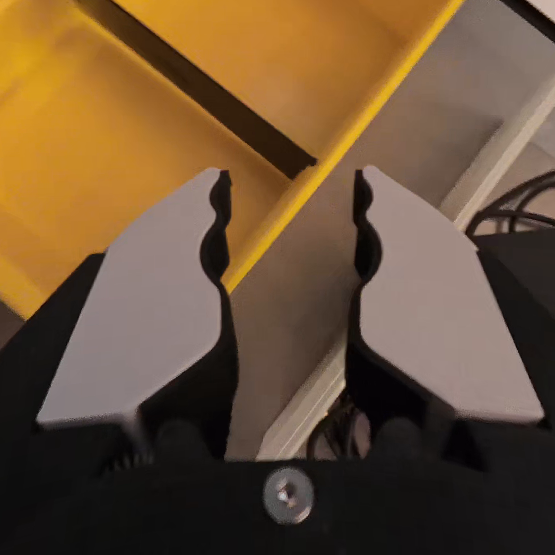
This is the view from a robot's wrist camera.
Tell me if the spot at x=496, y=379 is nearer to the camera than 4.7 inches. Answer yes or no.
Yes
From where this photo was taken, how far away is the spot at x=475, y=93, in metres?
Roughly 0.28 metres from the viewpoint.
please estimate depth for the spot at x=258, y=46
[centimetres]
It's roughly 27 centimetres from the lens.
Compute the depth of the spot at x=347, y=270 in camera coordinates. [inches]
Maybe 11 inches.
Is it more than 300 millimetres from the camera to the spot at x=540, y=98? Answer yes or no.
No
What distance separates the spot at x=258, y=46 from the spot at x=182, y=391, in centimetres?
The distance is about 27 centimetres.
